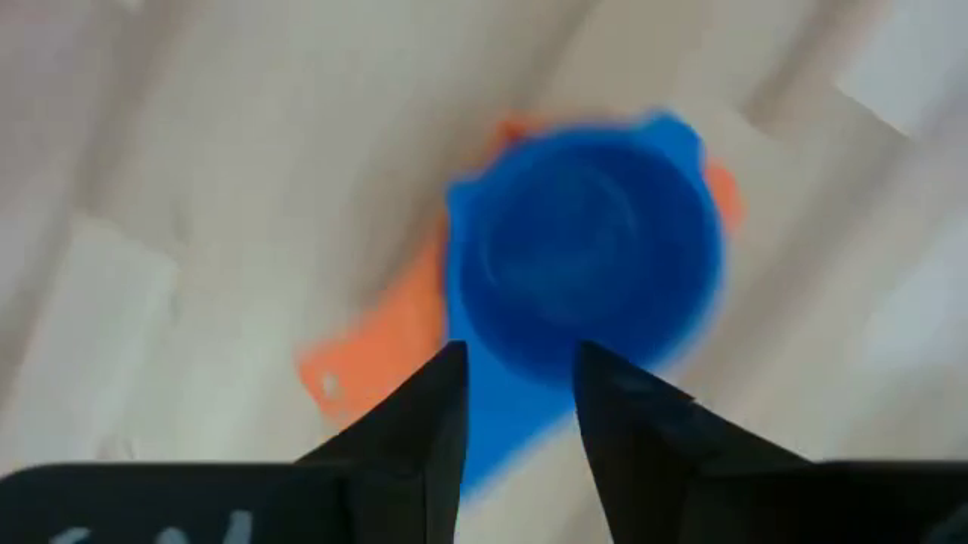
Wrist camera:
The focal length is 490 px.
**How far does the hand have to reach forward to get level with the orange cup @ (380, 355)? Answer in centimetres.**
8 centimetres

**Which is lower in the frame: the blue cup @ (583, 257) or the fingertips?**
the fingertips

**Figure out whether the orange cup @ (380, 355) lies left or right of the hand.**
left

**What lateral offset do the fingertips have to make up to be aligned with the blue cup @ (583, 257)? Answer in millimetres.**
24 millimetres to the right

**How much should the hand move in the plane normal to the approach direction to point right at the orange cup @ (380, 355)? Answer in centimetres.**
5 centimetres to the left; 5 centimetres down

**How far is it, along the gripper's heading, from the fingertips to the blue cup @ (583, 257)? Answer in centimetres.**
6 centimetres

